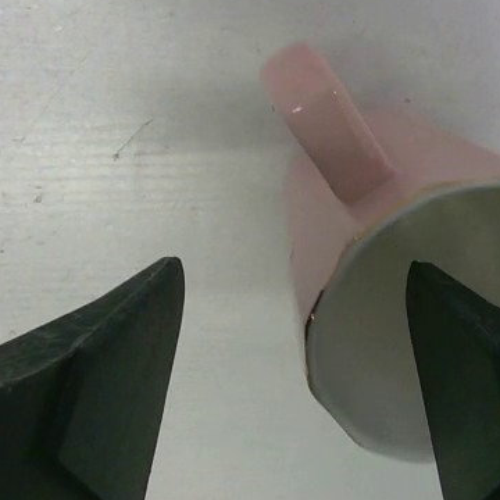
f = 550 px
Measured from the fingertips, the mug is 41 mm away.
